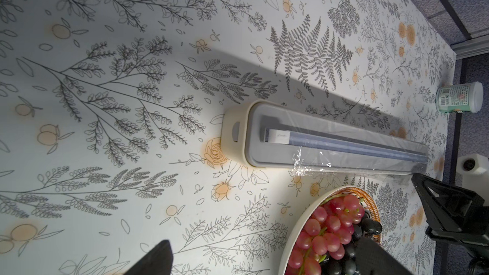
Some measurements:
From fingertips to the plastic wrap at <313, 164>, what's the distance? (Unit: centimetres) Format: JSON
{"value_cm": 9.9}
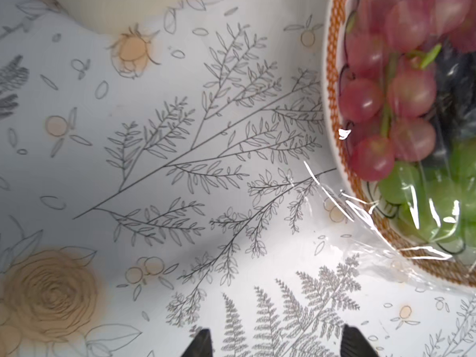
From fingertips to the plate at <333, 54>, what's the distance? (Unit: centimetres) Format: JSON
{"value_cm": 10.9}
